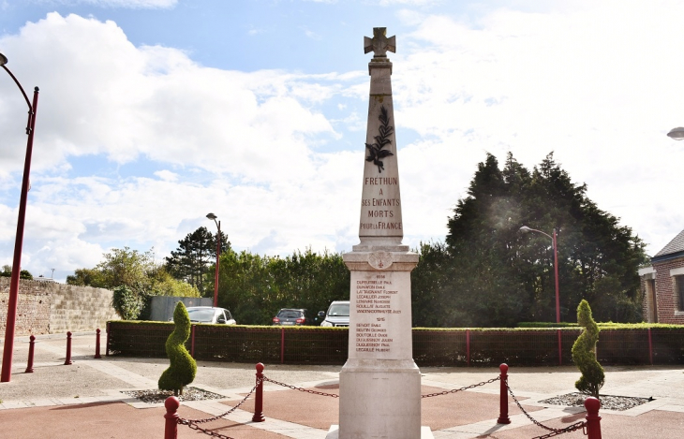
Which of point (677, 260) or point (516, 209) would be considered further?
point (516, 209)

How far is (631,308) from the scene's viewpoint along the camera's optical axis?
1380 inches

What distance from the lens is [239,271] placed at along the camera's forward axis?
35.5 meters

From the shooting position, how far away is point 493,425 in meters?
8.21

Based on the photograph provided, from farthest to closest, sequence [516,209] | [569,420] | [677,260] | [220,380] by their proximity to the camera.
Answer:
[516,209], [677,260], [220,380], [569,420]

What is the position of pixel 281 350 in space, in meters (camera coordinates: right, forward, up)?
(-1.89, 16.69, -4.10)

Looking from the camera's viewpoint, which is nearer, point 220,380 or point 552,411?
point 552,411

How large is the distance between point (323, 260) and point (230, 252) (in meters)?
7.41

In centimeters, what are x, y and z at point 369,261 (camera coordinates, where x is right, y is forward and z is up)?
(37, 720, -57)

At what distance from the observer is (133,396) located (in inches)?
398

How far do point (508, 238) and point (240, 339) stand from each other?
21.4m

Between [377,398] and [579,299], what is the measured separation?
1149 inches

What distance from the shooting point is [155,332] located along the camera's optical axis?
17.6m

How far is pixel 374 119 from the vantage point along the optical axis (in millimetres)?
7910

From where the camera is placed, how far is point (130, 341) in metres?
17.8

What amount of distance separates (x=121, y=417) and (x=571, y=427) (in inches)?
258

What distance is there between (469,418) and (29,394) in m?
8.25

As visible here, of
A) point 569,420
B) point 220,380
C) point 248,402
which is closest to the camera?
point 569,420

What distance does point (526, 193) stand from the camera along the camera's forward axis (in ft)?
113

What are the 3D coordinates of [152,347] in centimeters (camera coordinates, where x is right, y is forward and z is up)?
(-627, 1762, -424)

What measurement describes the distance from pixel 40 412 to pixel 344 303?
518 inches

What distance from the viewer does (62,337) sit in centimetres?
2478

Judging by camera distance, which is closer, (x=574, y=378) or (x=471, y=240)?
(x=574, y=378)
